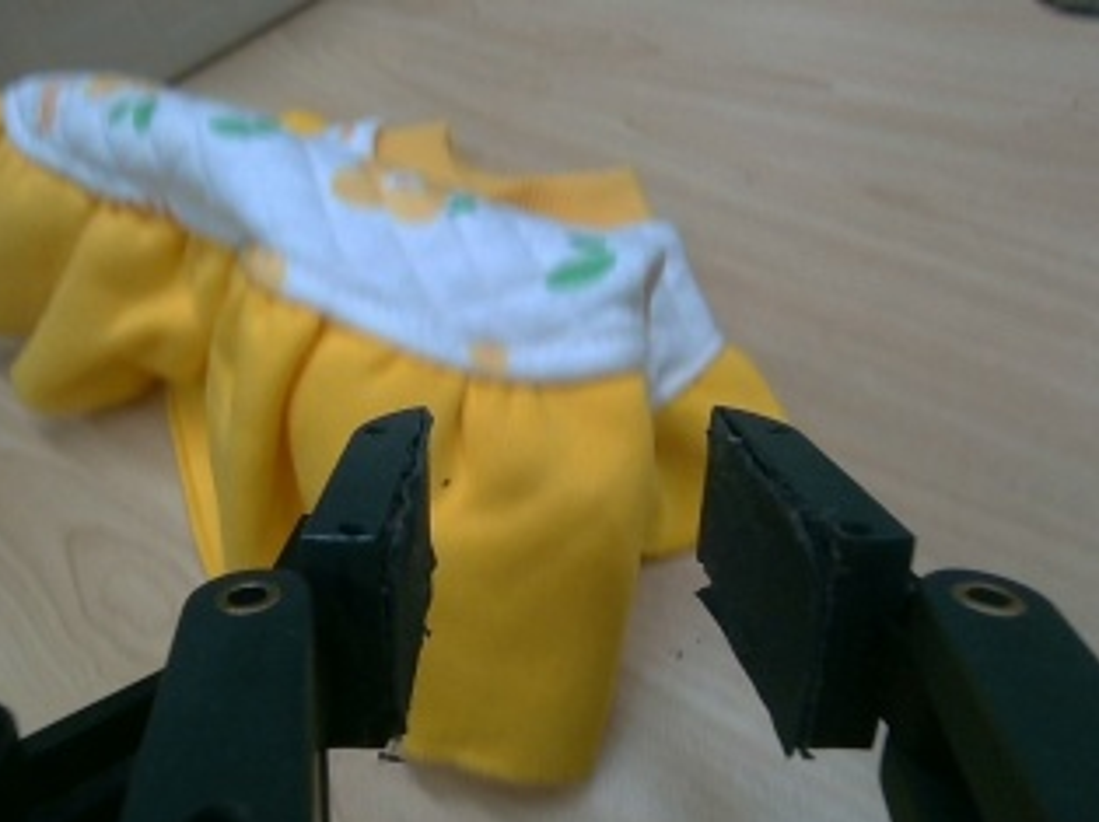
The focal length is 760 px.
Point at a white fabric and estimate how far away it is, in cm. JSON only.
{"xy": [582, 320], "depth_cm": 14.9}
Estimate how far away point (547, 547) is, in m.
0.13
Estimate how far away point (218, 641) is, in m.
0.06
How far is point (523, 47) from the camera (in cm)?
33.2
